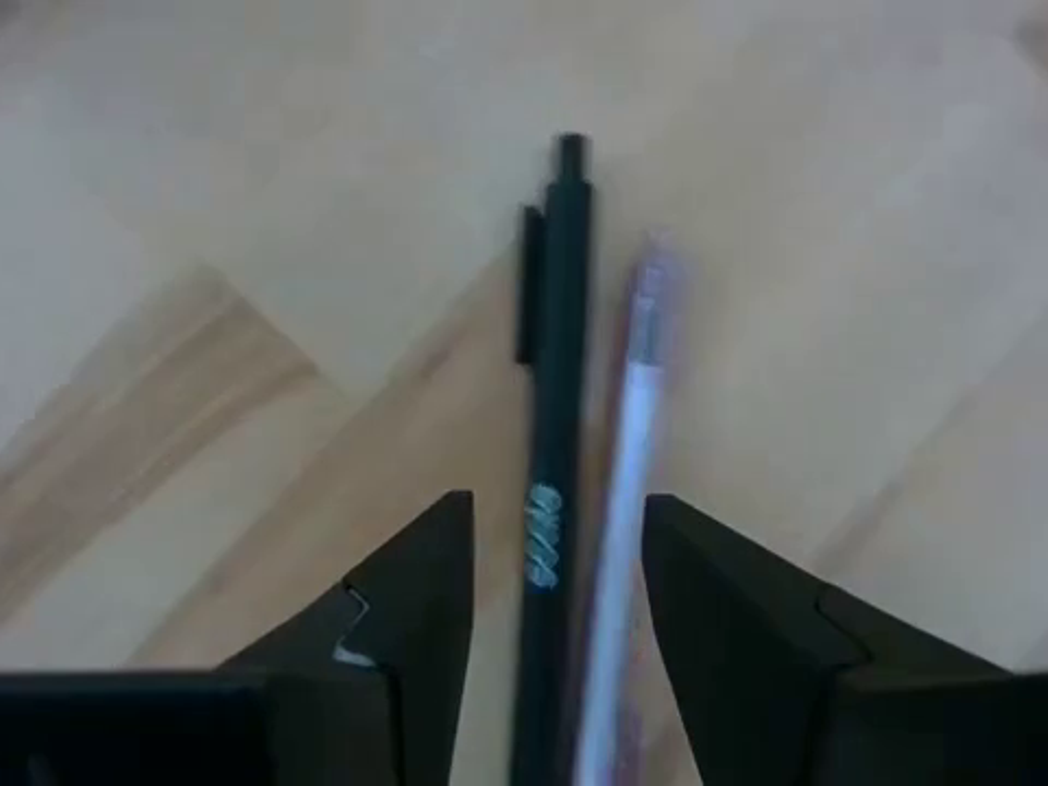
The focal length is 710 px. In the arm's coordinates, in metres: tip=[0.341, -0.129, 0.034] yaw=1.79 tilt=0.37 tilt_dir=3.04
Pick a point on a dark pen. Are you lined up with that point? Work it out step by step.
Dark pen: pixel (549, 492)
Spot straight below the gripper: (537, 506)
Offset right in the image ≈ 0.003 m
Offset up in the image ≈ 0.002 m
Image right, in the arm's axes = (cos(yaw), sin(yaw)) = (cos(1.79), sin(1.79)) = (-0.217, 0.976)
Image up, in the arm's axes = (-sin(yaw), cos(yaw)) = (-0.976, -0.217)
Move = offset right · image right + offset up · image up = 0.003 · (-0.217, 0.976) + 0.002 · (-0.976, -0.217) = (-0.003, 0.002) m
New position = tip + move = (0.341, -0.129) + (-0.003, 0.002) = (0.338, -0.127) m
Length of the move = √((-0.003)² + 0.002²) = 0.004 m
Lined up (within 0.02 m)? 0.004 < 0.02, so yes
